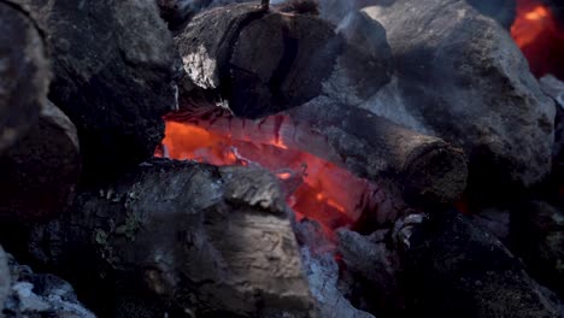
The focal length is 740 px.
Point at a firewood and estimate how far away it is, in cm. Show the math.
Pixel: (354, 146)
Edges: (169, 115), (465, 175)
Apparent size = √((465 − 169)² + (175 − 115)²) = 302 px
Real size ≈ 30.0 cm
Distance from the camera = focal length × real size ÷ apparent size = 740 × 30.0 ÷ 302 = 73.5 cm
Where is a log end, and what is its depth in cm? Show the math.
Pixel: (435, 174)
Edges: (406, 198), (463, 152)
Apparent size = √((463 − 406)² + (198 − 152)²) = 73 px
Real size ≈ 6.8 cm
Distance from the camera = focal length × real size ÷ apparent size = 740 × 6.8 ÷ 73 = 68.9 cm
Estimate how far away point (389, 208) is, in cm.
78.8
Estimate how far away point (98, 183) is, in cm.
62.3
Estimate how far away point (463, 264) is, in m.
0.688
